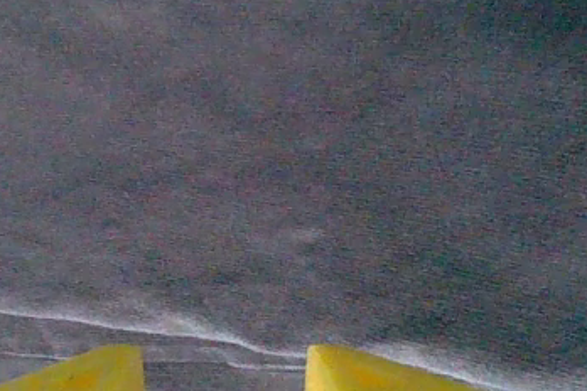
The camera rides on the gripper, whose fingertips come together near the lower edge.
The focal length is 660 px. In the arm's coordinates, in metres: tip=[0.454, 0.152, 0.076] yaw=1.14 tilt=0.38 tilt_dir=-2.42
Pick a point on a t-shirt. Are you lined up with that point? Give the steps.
T-shirt: pixel (211, 58)
Where the gripper would land: (316, 207)
Offset right in the image ~ -0.024 m
Offset up in the image ~ 0.033 m
Image right, in the arm's axes = (cos(yaw), sin(yaw)) = (cos(1.14), sin(1.14)) = (0.418, 0.909)
Image up, in the arm's axes = (-sin(yaw), cos(yaw)) = (-0.909, 0.418)
Move = offset right * image right + offset up * image up = -0.024 * (0.418, 0.909) + 0.033 * (-0.909, 0.418) = (-0.040, -0.008) m
Target = tip + move = (0.454, 0.152) + (-0.040, -0.008) = (0.414, 0.144) m
Distance to move = sqrt((-0.040)**2 + (-0.008)**2) = 0.041 m
Lined up (within 0.02 m)? 0.041 >= 0.02, so no
